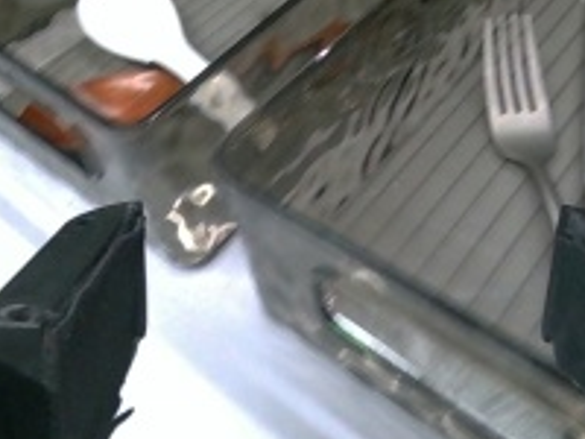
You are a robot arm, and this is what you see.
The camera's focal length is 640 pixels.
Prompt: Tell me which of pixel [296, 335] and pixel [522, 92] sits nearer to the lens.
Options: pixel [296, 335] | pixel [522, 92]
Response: pixel [296, 335]

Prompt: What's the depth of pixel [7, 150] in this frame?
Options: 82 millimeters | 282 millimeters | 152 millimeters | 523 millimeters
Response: 282 millimeters

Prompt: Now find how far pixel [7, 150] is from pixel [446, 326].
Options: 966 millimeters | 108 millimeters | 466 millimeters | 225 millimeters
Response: 225 millimeters

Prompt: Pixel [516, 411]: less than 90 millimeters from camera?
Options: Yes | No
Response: No

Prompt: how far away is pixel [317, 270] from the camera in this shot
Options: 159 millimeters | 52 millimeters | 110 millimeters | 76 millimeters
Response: 159 millimeters

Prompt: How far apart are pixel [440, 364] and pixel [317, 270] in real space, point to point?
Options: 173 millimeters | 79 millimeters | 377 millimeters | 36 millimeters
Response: 36 millimeters

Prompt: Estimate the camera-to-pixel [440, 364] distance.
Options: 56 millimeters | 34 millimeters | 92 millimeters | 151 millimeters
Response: 151 millimeters

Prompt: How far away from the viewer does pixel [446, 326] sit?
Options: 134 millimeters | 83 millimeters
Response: 134 millimeters

